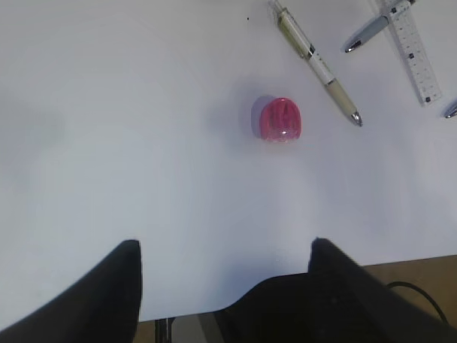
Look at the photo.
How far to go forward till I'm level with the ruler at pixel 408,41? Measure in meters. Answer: 0.310
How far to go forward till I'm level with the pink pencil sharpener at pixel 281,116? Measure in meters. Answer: 0.241
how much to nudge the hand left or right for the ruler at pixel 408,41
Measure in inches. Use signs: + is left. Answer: -7.6
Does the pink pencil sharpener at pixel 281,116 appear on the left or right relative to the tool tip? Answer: right
